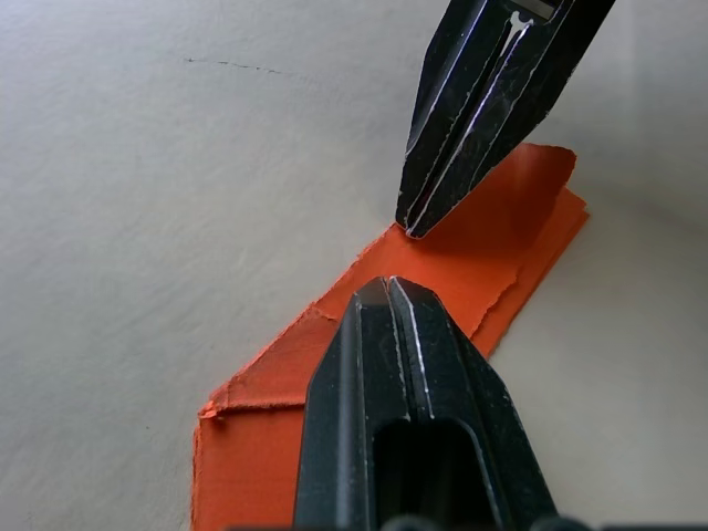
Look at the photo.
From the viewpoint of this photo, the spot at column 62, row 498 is 0.077 metres away.
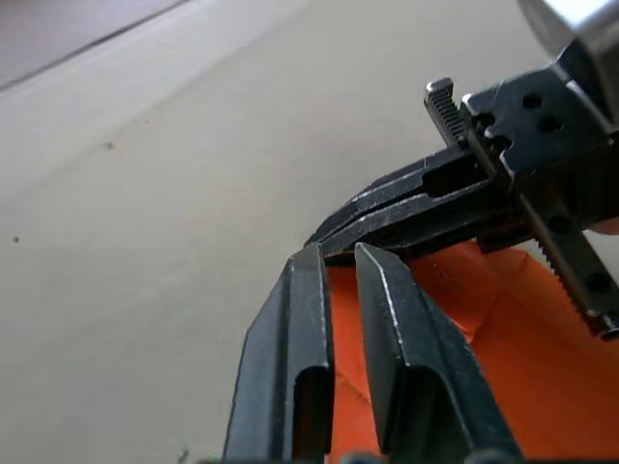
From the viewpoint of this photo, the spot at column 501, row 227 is 0.137 metres away.
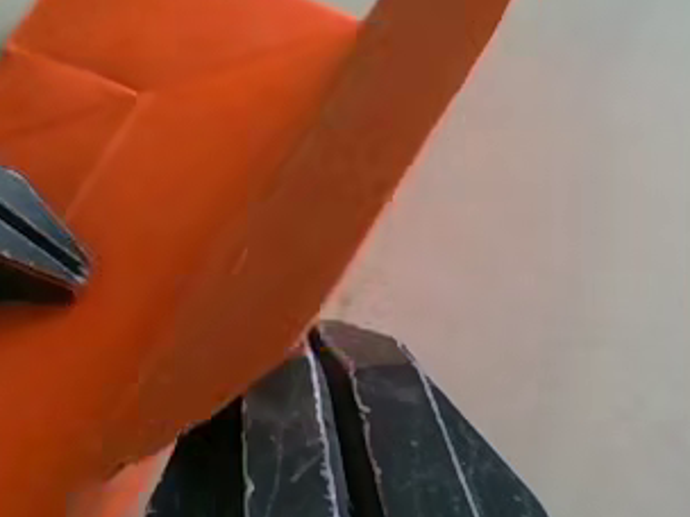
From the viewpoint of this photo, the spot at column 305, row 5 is 0.189 metres away.
